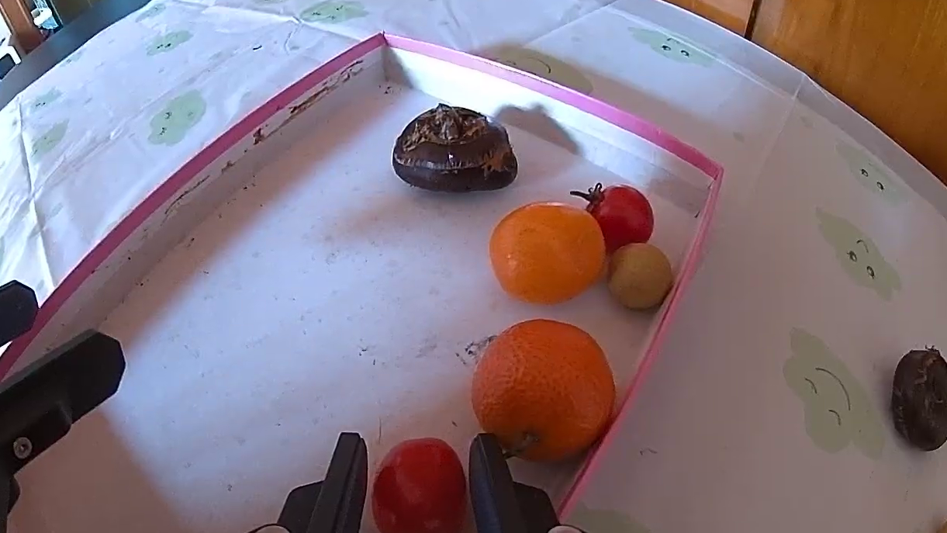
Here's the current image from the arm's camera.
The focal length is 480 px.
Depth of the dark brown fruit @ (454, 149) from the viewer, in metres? about 0.174m
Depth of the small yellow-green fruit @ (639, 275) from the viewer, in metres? about 0.147m
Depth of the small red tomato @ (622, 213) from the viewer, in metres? about 0.158m
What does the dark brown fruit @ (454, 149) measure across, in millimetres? about 48mm
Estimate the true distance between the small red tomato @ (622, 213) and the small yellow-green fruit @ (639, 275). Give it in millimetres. about 26mm
